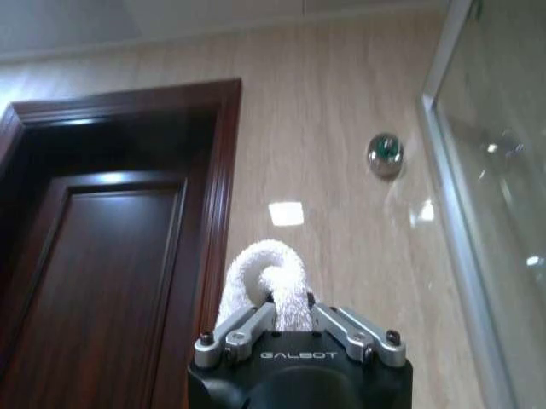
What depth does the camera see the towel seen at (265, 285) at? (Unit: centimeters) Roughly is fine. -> Approximately 19 cm.
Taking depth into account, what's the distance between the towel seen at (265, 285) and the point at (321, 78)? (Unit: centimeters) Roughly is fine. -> Approximately 75 cm.
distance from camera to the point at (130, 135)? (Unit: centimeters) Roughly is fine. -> Approximately 89 cm.
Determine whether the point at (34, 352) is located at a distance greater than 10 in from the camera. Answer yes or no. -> Yes.
